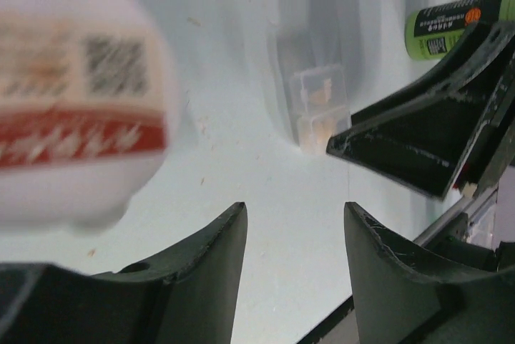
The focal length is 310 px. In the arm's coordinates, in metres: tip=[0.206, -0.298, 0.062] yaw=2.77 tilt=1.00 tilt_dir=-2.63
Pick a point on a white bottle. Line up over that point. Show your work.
White bottle: pixel (87, 116)
Spot straight below the gripper: (231, 193)
Offset right in the image: about -0.090 m
Offset up in the image: about 0.044 m
Image right, in the arm's axes = (cos(yaw), sin(yaw)) = (cos(2.77), sin(2.77)) = (-0.932, 0.363)
Image up, in the arm's axes = (-sin(yaw), cos(yaw)) = (-0.363, -0.932)
Move = offset right * image right + offset up * image up = -0.090 * (-0.932, 0.363) + 0.044 * (-0.363, -0.932) = (0.068, -0.074) m
Target = tip + move = (0.206, -0.298) + (0.068, -0.074) = (0.274, -0.372) m
Distance to move = sqrt(0.068^2 + (-0.074)^2) = 0.100 m
Lined up already (within 0.02 m)? 0.100 >= 0.02, so no
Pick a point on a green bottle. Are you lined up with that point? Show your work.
Green bottle: pixel (436, 24)
Spot straight below the gripper: (231, 193)
Offset right in the image: about 0.202 m
Offset up in the image: about 0.131 m
Image right, in the arm's axes = (cos(yaw), sin(yaw)) = (cos(2.77), sin(2.77)) = (-0.932, 0.363)
Image up, in the arm's axes = (-sin(yaw), cos(yaw)) = (-0.363, -0.932)
Move = offset right * image right + offset up * image up = 0.202 * (-0.932, 0.363) + 0.131 * (-0.363, -0.932) = (-0.236, -0.049) m
Target = tip + move = (0.206, -0.298) + (-0.236, -0.049) = (-0.030, -0.347) m
Distance to move = sqrt((-0.236)^2 + (-0.049)^2) = 0.241 m
Lined up (within 0.02 m)? 0.241 >= 0.02, so no
